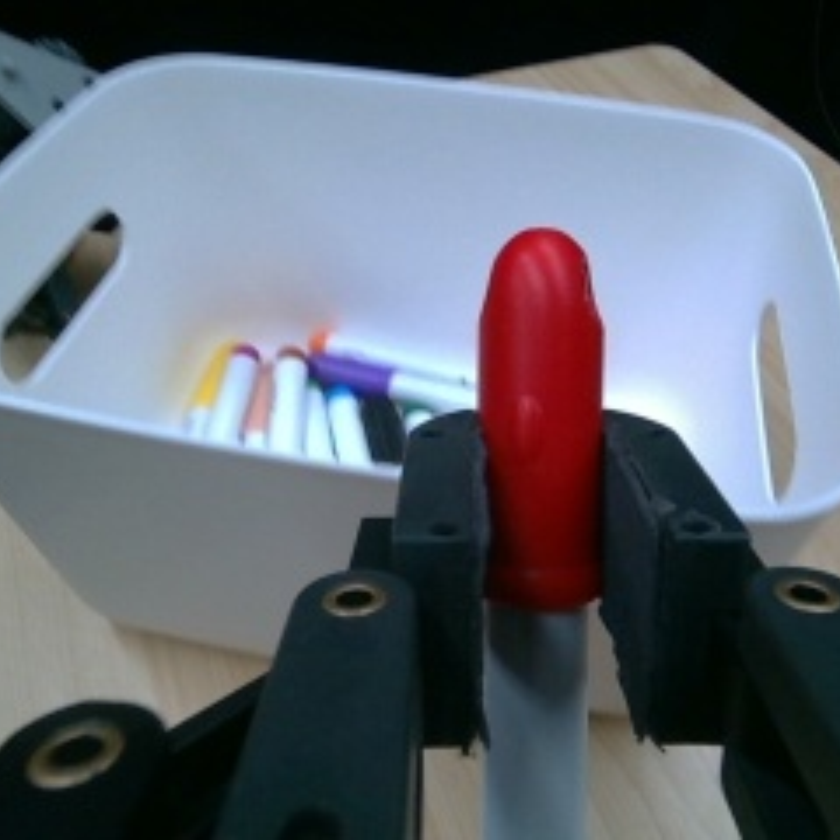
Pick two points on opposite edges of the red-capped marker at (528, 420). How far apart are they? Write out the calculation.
Physical size ≈ 1.5 cm
Edges: (481, 420), (603, 420)
Apparent size = 603 - 481 = 122 px
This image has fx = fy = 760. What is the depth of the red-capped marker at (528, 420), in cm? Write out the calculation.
Distance from the camera = focal length · physical size / apparent size = 760 · 1.5 / 122 = 9.3 cm
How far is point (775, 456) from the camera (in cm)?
36.7
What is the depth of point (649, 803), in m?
0.265
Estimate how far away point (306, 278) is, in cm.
36.6
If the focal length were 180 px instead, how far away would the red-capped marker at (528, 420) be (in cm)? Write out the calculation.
Distance from the camera = focal length · physical size / apparent size = 180 · 1.5 / 122 = 2.2 cm
